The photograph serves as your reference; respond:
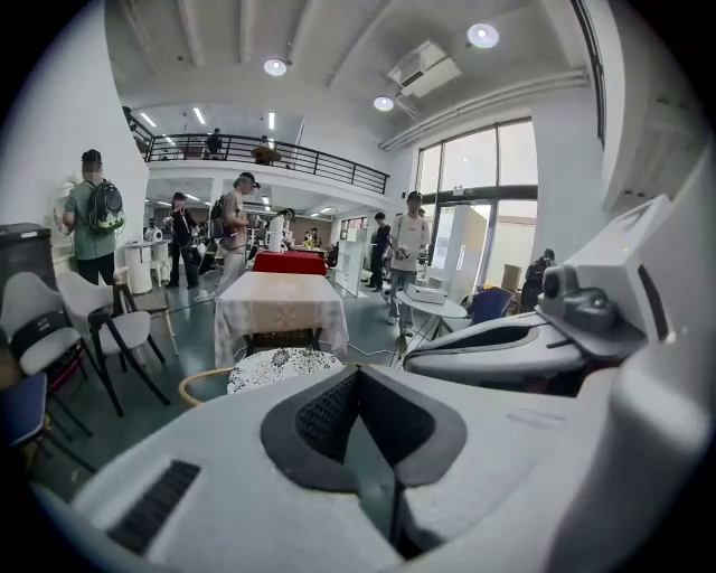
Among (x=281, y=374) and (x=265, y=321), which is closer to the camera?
(x=281, y=374)

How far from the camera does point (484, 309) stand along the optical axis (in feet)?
4.51

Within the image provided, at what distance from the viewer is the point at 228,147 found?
10.073 feet

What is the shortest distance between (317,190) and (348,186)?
985mm

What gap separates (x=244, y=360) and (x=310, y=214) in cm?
644.1

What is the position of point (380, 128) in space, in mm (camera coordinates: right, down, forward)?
(785, -5526, 4723)

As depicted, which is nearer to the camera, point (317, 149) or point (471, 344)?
point (471, 344)

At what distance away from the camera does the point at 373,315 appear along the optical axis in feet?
8.01

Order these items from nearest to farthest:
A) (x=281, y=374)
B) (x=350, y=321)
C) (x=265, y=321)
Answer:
(x=281, y=374) < (x=265, y=321) < (x=350, y=321)

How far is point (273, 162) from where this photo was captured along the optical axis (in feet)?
13.18

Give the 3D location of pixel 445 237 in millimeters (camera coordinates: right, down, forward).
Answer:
(2368, -1250, 4229)

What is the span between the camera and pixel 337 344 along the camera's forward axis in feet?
3.00

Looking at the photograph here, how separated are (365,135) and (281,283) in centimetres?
620.8

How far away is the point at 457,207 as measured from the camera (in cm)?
259.2

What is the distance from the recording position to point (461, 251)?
103.51 inches

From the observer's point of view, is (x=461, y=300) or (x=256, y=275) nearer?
(x=256, y=275)

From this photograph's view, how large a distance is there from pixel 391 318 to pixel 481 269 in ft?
8.83

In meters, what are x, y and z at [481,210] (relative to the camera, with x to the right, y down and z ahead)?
(2.876, -1.706, 3.277)

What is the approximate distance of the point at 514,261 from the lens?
281.0cm

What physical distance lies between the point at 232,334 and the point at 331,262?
425.5cm

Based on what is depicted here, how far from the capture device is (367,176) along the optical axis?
5152 mm

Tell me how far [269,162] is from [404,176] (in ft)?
13.68

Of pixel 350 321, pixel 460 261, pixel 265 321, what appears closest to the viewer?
pixel 265 321
